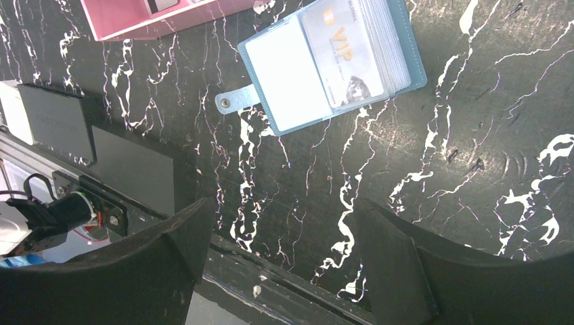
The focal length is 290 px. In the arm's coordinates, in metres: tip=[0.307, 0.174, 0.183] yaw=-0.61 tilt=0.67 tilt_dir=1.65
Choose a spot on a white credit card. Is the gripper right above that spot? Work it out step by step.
White credit card: at (334, 23)
Where the gripper would land: (359, 128)
Error right in the image ~ -0.024 m
Error up in the image ~ 0.093 m
Image right, in the arm's axes = (cos(yaw), sin(yaw)) = (cos(-0.61), sin(-0.61)) = (0.820, -0.573)
Image up, in the arm's axes = (-sin(yaw), cos(yaw)) = (0.573, 0.820)
Move = error right * image right + error up * image up = -0.024 * (0.820, -0.573) + 0.093 * (0.573, 0.820) = (0.034, 0.090) m
Target = tip + move = (0.307, 0.174) + (0.034, 0.090) = (0.341, 0.264) m
Length of the move = sqrt(0.034**2 + 0.090**2) = 0.096 m
Lined up (within 0.02 m)? 0.096 >= 0.02, so no
